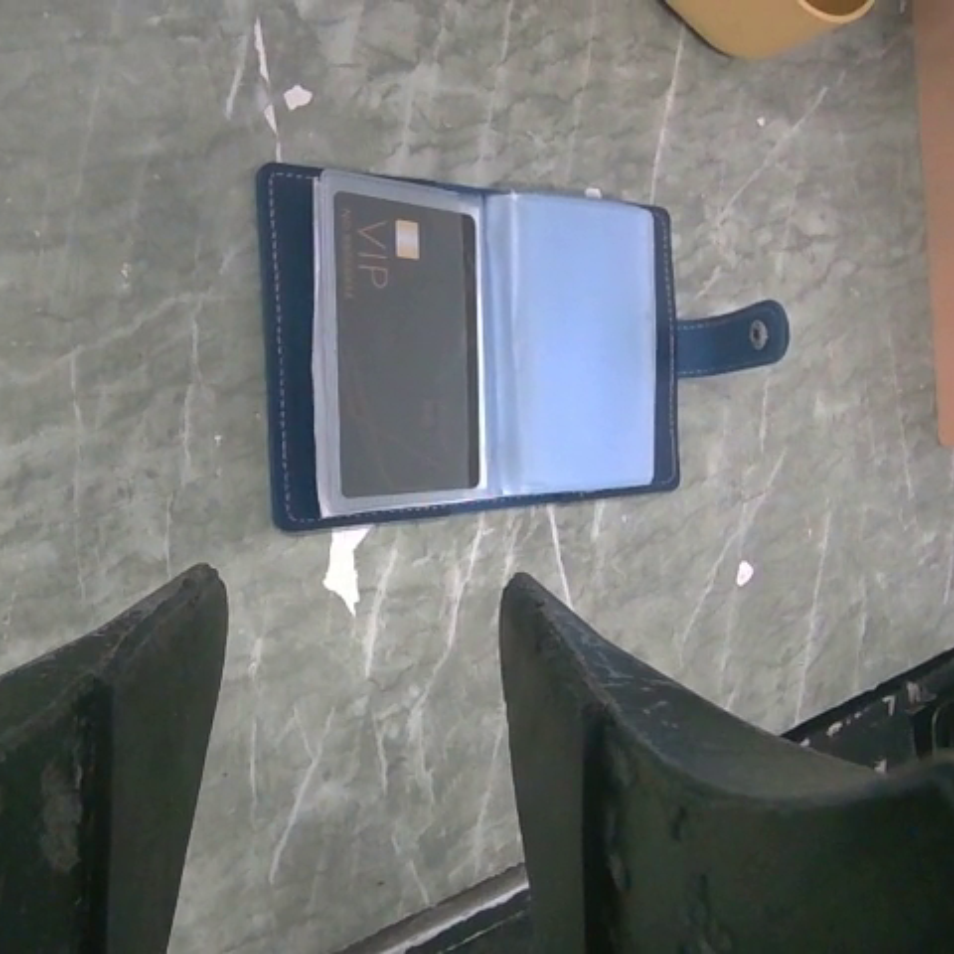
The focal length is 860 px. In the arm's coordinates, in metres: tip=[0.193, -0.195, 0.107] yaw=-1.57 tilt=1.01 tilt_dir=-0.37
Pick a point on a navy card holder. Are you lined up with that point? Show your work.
Navy card holder: at (481, 346)
Going straight down, the gripper lands at: (189, 549)
Offset right in the image ≈ 0.088 m
Offset up in the image ≈ 0.062 m
Image right, in the arm's axes = (cos(yaw), sin(yaw)) = (cos(-1.57), sin(-1.57)) = (0.001, -1.000)
Image up, in the arm's axes = (-sin(yaw), cos(yaw)) = (1.000, 0.001)
Move = offset right * image right + offset up * image up = 0.088 * (0.001, -1.000) + 0.062 * (1.000, 0.001) = (0.062, -0.088) m
New position = tip + move = (0.193, -0.195) + (0.062, -0.088) = (0.255, -0.283) m
Distance to move = sqrt(0.062^2 + (-0.088)^2) = 0.108 m
Lined up (within 0.02 m)? 0.108 >= 0.02, so no
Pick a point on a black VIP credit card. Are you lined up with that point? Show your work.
Black VIP credit card: at (406, 249)
Going straight down, the gripper lands at: (189, 549)
Offset right in the image ≈ 0.058 m
Offset up in the image ≈ 0.087 m
Image right, in the arm's axes = (cos(yaw), sin(yaw)) = (cos(-1.57), sin(-1.57)) = (0.001, -1.000)
Image up, in the arm's axes = (-sin(yaw), cos(yaw)) = (1.000, 0.001)
Move = offset right * image right + offset up * image up = 0.058 * (0.001, -1.000) + 0.087 * (1.000, 0.001) = (0.087, -0.058) m
New position = tip + move = (0.193, -0.195) + (0.087, -0.058) = (0.280, -0.253) m
Distance to move = sqrt(0.087^2 + (-0.058)^2) = 0.105 m
Lined up (within 0.02 m)? 0.105 >= 0.02, so no
